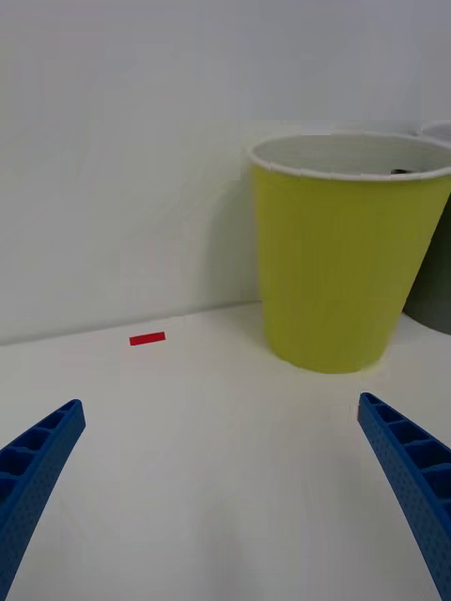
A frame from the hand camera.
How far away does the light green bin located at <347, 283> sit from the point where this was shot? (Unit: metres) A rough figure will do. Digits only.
0.35
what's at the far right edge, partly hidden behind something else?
a dark grey cup or container
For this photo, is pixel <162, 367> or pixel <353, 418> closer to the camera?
pixel <353, 418>
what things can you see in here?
a yellow-green cup, a dark grey container, a red strip and blue gripper fingers
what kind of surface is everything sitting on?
a plain white surface by a white wall
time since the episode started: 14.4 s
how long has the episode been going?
it's been going for 14.4 seconds.
